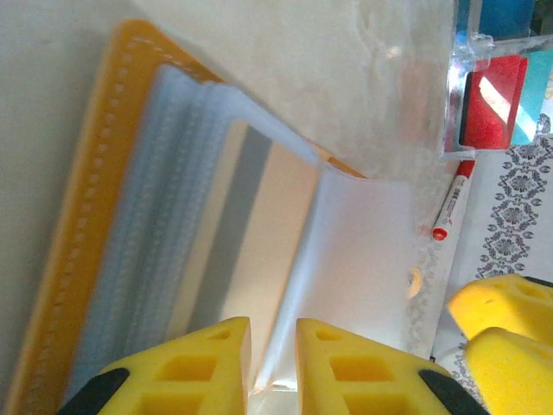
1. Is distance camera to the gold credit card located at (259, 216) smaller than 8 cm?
No.
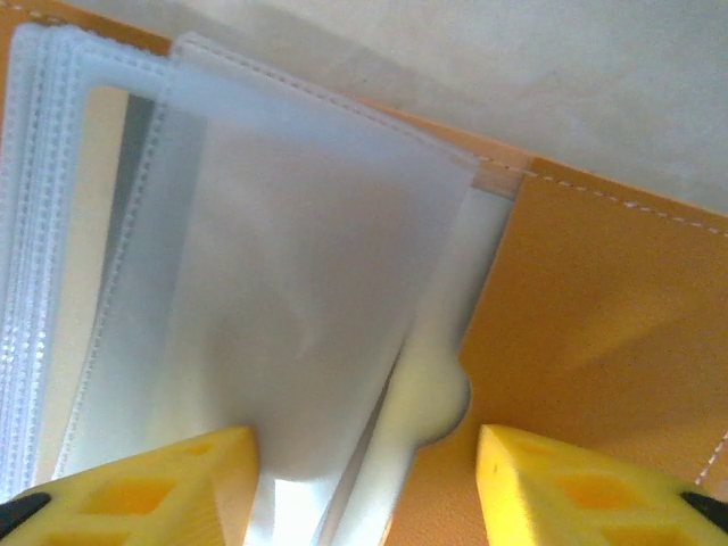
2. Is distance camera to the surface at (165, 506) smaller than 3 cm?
No.
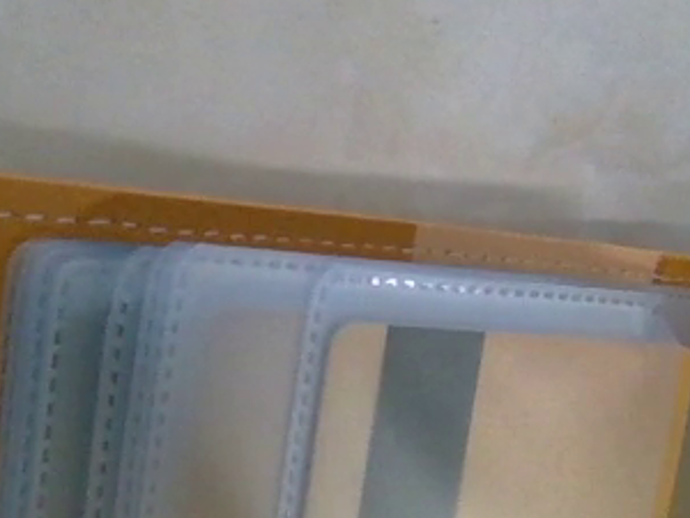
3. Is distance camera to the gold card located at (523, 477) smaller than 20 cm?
Yes.
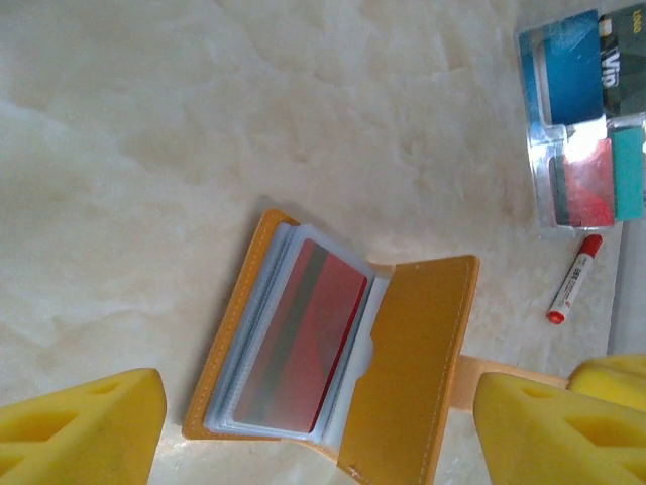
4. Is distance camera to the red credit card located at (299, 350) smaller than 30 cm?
Yes.
